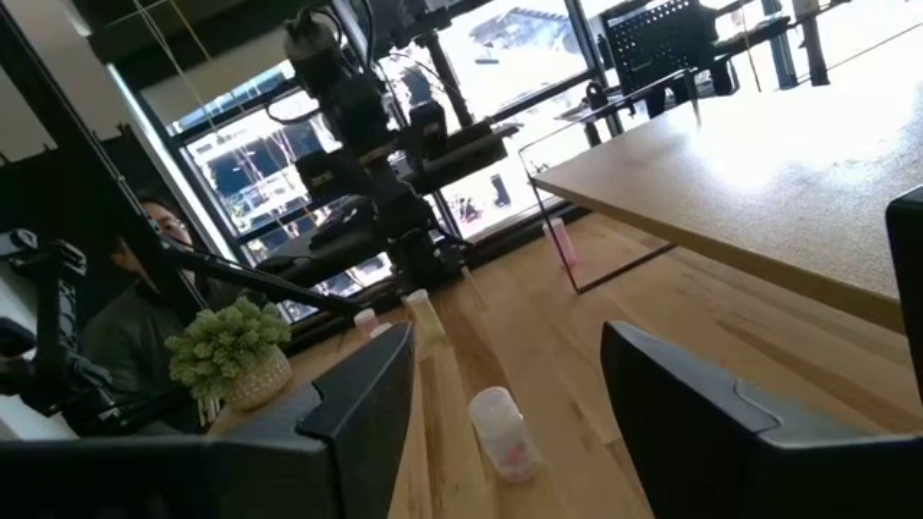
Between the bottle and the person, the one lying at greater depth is the person.
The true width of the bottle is 3 centimetres.
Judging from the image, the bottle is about 7 centimetres long.
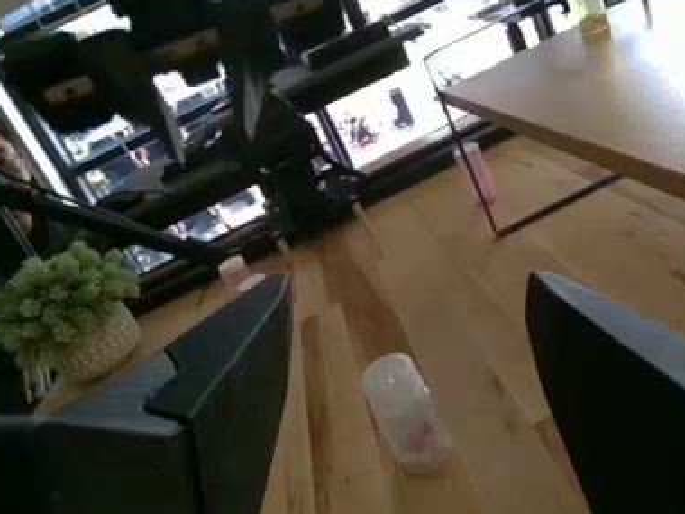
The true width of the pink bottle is 3 centimetres.
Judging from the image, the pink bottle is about 7 centimetres long.
